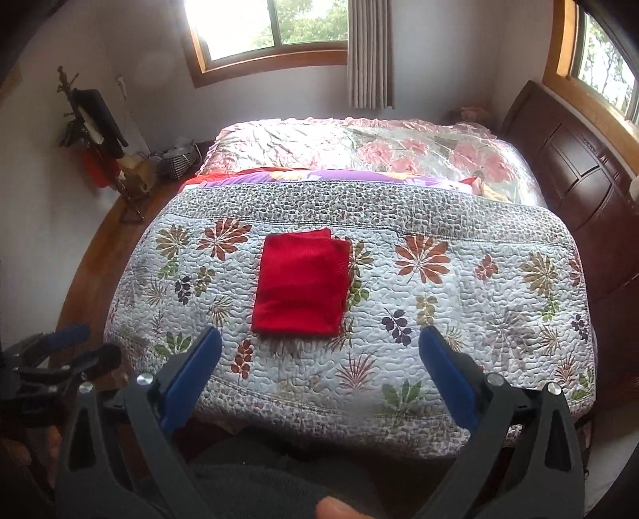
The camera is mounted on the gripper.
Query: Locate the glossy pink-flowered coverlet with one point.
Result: x=359, y=147
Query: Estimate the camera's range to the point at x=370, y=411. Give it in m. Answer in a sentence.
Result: From the lens, the point at x=370, y=411 is about 0.453 metres away.
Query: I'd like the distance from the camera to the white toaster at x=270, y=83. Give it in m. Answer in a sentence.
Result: I don't see any white toaster in this image.
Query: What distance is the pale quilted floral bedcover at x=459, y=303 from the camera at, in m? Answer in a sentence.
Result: The distance from the camera to the pale quilted floral bedcover at x=459, y=303 is 0.537 metres.
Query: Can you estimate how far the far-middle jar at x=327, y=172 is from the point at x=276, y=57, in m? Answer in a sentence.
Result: I don't see any far-middle jar in this image.
